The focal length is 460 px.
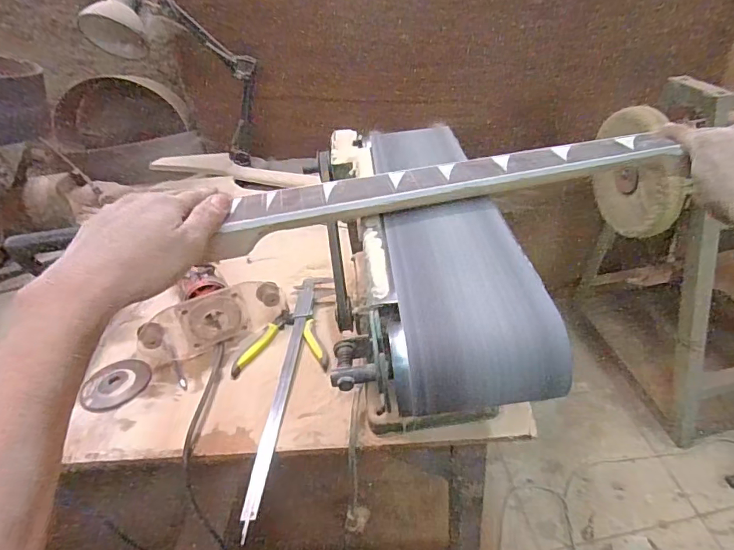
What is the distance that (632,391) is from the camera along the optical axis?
4.611 feet

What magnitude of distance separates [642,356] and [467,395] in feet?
4.542

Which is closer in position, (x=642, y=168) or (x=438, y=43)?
(x=642, y=168)

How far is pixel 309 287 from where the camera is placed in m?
0.764

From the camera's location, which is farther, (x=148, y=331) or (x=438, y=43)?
(x=438, y=43)

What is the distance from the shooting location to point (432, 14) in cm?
103.1

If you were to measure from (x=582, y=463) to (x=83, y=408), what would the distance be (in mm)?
1239

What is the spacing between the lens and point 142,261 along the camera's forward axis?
323 mm

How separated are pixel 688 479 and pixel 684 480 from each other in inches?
0.42

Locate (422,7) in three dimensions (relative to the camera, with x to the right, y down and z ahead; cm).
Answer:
(12.6, -59.7, 102.3)

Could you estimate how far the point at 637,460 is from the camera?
122.7 cm

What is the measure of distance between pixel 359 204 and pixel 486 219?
109 millimetres

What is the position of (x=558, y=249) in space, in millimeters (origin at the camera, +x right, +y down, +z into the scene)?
(673, -90, 1581)

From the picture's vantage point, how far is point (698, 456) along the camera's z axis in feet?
3.741

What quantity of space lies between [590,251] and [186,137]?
1283 mm

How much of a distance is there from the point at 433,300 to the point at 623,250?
1.382 metres

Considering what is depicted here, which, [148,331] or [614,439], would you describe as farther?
[614,439]

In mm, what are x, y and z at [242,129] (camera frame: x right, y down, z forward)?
(-296, -351, 1130)

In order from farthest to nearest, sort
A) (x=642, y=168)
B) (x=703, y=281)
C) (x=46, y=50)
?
(x=46, y=50) > (x=703, y=281) > (x=642, y=168)

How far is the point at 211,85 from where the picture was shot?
3.672 feet

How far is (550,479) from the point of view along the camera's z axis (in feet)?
3.838

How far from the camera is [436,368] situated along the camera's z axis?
10.94 inches

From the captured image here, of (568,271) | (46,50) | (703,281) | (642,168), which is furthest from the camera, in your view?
(568,271)
